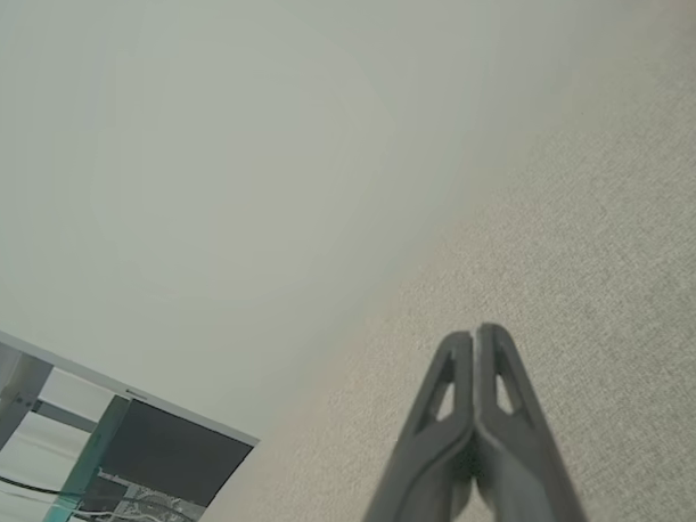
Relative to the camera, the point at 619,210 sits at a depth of 249 mm.
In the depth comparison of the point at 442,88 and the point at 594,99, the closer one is the point at 594,99.
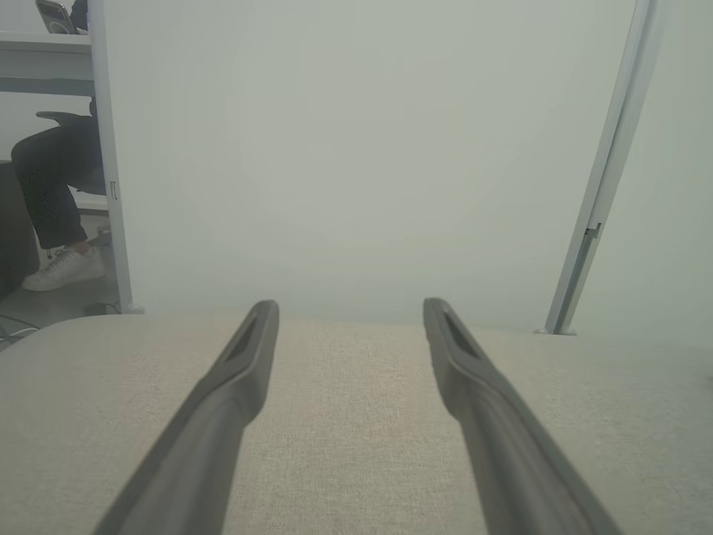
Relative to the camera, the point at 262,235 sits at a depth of 724 mm.
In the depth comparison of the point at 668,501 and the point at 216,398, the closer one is the point at 216,398.
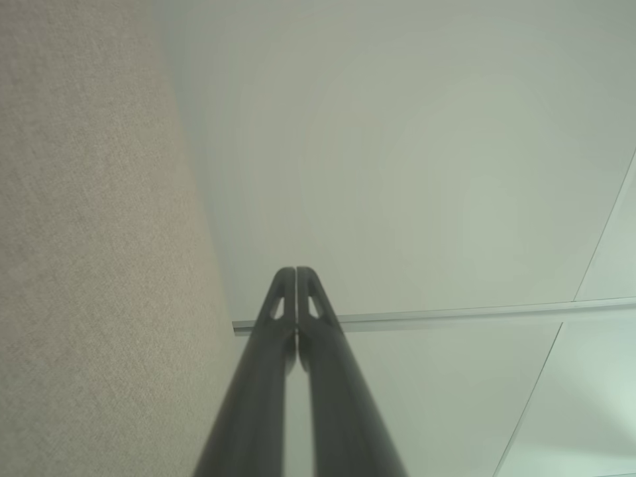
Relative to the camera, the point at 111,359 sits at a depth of 196 mm.
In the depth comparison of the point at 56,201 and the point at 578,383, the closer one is the point at 56,201.
